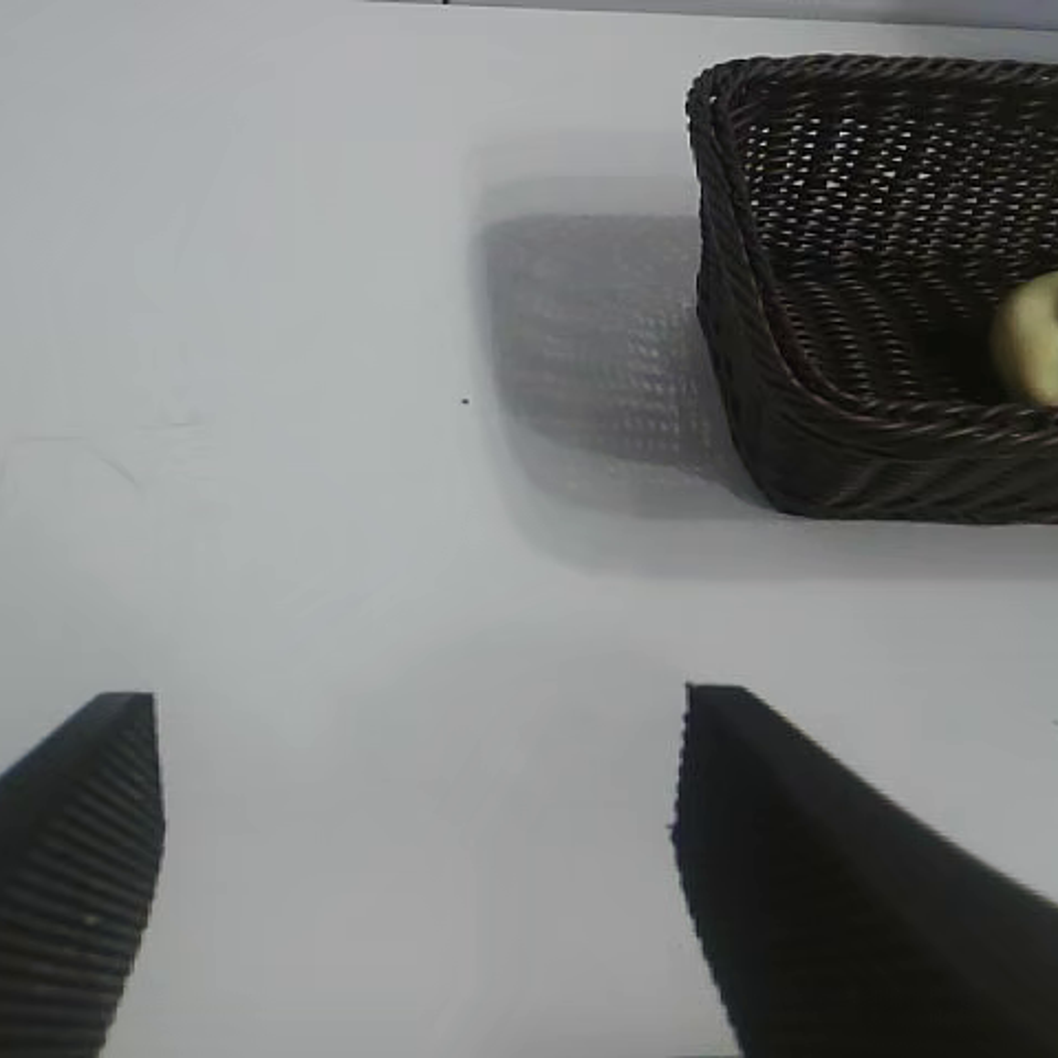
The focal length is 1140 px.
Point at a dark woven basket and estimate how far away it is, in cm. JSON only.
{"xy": [884, 192], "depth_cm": 49.9}
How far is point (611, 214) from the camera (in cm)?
55.6
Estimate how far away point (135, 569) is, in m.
0.411
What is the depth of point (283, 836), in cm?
35.6
